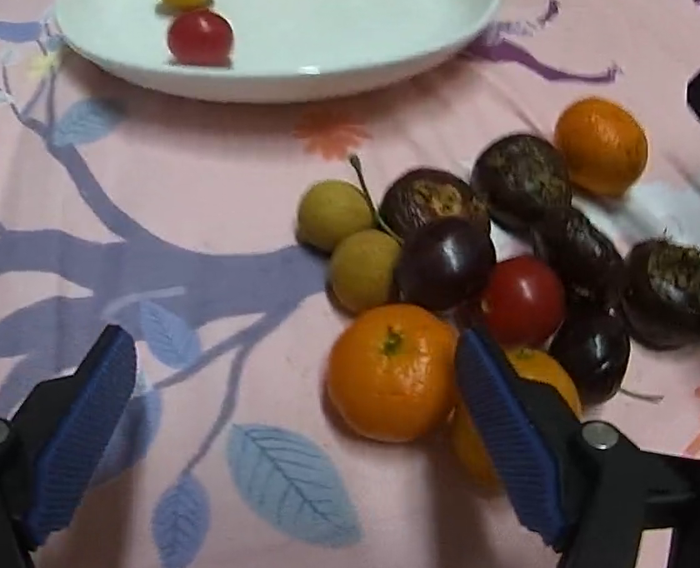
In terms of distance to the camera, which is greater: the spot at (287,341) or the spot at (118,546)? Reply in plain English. The spot at (287,341), it's more distant.
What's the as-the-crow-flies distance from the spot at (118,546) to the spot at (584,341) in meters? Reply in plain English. About 0.144 m apart.
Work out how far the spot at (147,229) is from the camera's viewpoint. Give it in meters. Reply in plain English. Approximately 0.176 m.
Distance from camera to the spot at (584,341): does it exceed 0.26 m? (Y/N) N
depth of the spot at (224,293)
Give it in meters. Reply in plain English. Estimated at 0.166 m.
